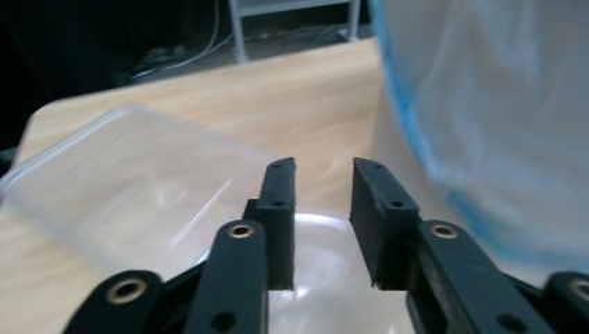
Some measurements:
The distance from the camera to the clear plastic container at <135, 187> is 28.1cm.
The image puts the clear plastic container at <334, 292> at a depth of 21.0cm.
